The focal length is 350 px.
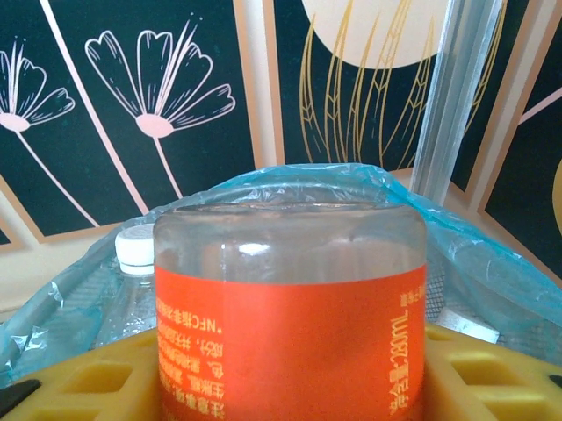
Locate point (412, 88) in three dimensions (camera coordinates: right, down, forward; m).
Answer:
(0.178, -0.170, 0.466)

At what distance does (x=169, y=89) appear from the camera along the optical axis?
39.8cm

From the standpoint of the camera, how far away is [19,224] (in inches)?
18.16

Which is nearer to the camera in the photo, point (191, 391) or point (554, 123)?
point (191, 391)

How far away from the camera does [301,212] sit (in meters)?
0.061

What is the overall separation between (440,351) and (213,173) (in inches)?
17.18

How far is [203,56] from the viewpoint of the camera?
0.384 m

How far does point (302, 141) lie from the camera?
0.481 m

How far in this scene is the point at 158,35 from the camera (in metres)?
0.362

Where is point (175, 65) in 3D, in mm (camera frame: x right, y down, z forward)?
(-117, -166, 384)

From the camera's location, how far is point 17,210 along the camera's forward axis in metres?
0.448

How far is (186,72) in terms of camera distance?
391 mm

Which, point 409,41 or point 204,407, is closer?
point 204,407

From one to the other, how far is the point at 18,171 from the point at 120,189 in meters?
0.116

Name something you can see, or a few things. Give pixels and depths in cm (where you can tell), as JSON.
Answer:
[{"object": "white-capped bottle", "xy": [136, 263], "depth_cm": 17.7}, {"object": "orange-labelled bottle", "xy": [290, 298], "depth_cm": 5.6}, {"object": "light-blue bag", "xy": [474, 253]}]

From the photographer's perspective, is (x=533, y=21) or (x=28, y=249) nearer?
(x=533, y=21)

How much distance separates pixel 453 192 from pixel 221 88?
374mm

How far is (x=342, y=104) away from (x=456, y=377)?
0.436 meters
